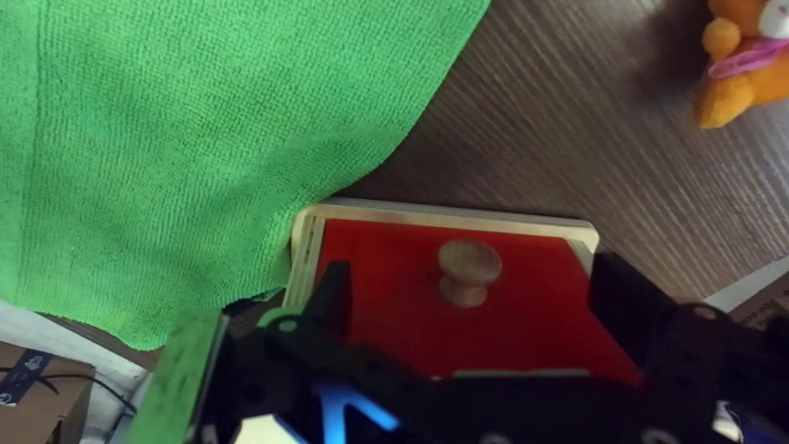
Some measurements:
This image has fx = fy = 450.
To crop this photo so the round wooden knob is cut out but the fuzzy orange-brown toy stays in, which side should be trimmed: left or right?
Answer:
left
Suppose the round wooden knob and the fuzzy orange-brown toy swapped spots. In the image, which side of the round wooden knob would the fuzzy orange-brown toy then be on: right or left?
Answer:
left
